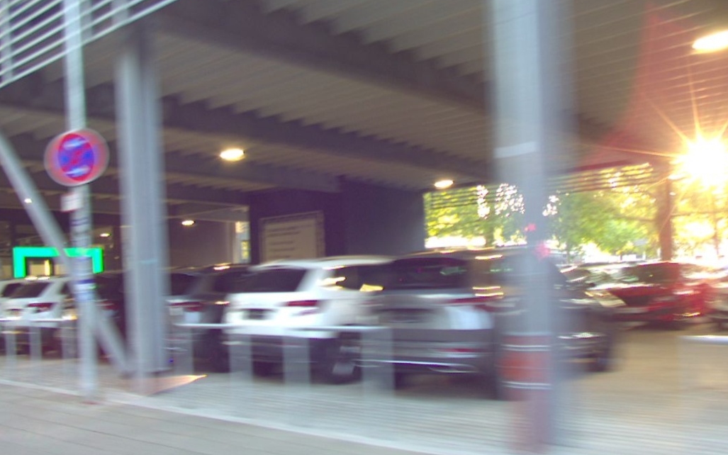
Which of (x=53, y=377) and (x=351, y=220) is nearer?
(x=53, y=377)

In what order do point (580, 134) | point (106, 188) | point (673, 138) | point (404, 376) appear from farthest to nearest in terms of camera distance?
point (106, 188) > point (673, 138) > point (580, 134) > point (404, 376)

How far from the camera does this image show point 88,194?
24797 millimetres

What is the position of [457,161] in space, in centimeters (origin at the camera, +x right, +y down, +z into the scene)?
(315, -216, 2432)

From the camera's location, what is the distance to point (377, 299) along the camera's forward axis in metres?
7.66

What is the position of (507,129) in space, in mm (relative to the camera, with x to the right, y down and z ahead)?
(1042, -691, 5280)

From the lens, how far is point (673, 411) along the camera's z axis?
6425mm

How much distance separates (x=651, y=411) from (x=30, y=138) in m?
16.6

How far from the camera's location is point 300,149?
18.3 m

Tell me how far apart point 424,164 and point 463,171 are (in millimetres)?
2352

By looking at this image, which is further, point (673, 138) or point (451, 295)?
point (673, 138)

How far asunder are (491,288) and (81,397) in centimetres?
496

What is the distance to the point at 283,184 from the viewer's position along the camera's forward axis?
25.0 metres

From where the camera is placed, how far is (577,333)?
5.32 m

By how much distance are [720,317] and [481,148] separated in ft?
31.9

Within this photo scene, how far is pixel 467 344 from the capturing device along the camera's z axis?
22.6ft

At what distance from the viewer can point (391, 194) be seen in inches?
1164

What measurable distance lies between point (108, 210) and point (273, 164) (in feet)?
35.2

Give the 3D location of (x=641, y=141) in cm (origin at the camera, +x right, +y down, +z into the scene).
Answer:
(864, -257, 2273)

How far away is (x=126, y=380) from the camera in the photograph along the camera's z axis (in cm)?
997

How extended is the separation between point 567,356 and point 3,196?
27.5m

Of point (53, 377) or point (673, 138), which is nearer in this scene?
point (53, 377)

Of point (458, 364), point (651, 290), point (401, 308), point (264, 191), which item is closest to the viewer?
point (458, 364)
